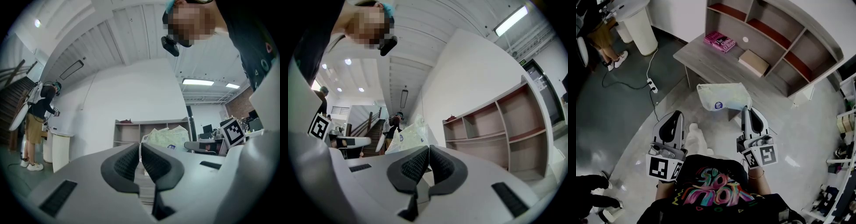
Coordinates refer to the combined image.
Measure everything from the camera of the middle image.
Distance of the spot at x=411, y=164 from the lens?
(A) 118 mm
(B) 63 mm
B

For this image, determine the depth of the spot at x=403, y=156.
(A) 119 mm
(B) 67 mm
B

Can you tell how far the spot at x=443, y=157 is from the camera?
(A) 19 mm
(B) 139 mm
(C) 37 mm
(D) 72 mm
D

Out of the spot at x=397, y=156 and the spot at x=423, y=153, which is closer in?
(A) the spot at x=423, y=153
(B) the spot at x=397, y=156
B

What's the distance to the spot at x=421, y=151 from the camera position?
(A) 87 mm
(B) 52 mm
A

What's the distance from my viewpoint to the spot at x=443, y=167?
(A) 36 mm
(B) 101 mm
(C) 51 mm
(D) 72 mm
D

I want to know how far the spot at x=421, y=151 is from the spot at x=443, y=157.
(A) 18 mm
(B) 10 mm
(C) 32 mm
C

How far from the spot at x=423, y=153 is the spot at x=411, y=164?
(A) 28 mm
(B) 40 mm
A

